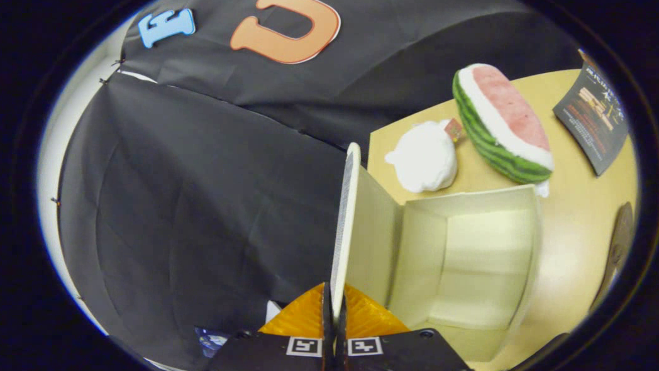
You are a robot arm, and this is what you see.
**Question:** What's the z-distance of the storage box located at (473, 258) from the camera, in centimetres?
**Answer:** 29 cm

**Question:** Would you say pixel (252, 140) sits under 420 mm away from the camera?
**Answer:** nope

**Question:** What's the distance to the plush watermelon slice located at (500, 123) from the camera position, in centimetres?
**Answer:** 22 cm

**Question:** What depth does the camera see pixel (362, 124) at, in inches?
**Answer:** 31 in

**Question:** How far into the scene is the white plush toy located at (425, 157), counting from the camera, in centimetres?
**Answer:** 38 cm

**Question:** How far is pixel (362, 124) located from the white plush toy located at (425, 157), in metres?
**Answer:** 0.46 m

